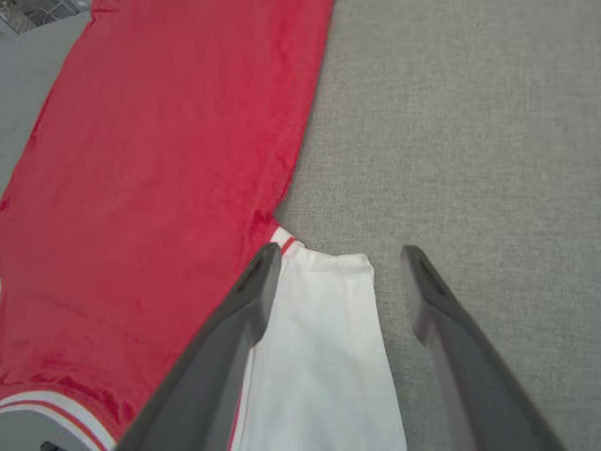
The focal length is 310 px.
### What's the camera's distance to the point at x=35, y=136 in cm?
34.2

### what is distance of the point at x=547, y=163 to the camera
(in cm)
15.6

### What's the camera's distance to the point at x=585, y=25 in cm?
16.9

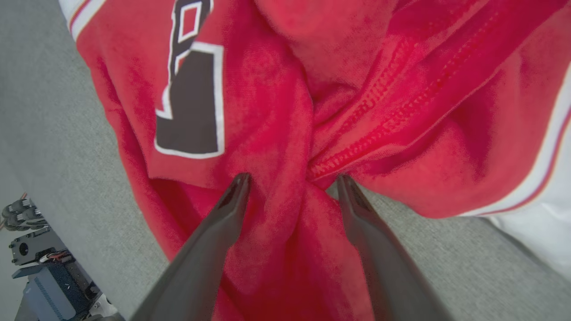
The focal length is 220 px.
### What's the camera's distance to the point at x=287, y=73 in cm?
9.1

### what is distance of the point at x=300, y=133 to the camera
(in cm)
9.4

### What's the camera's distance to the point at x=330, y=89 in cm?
9.6

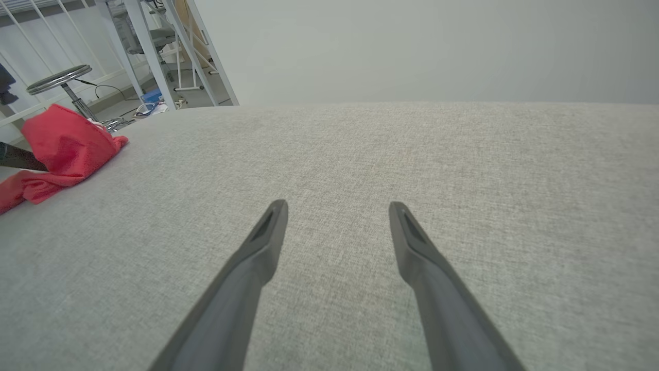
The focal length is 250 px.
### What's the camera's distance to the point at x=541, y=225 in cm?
12.2

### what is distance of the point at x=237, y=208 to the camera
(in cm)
18.1

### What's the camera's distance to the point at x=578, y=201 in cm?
12.8

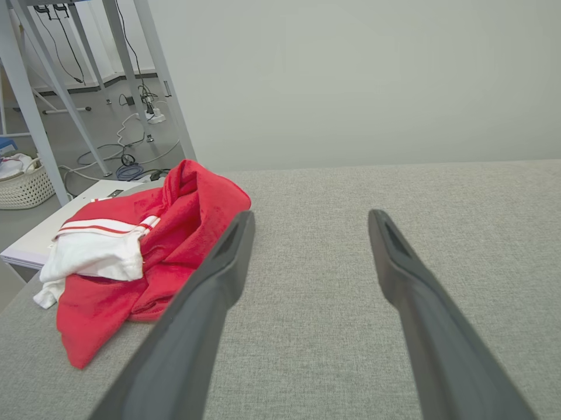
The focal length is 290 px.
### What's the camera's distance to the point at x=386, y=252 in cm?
8.2

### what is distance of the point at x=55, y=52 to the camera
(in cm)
218.0

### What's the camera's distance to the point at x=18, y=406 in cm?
22.4

